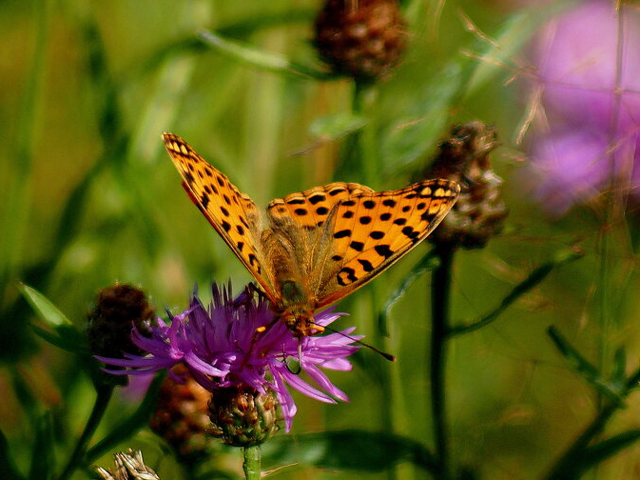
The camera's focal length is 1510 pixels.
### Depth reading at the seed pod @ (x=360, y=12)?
About 23.7 cm.

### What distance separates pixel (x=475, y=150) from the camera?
21.7 cm.

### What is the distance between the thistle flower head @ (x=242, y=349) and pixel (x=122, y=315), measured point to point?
My estimate is 1.7 cm.

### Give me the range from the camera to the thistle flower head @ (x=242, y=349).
Somewhere near 20.9 cm.

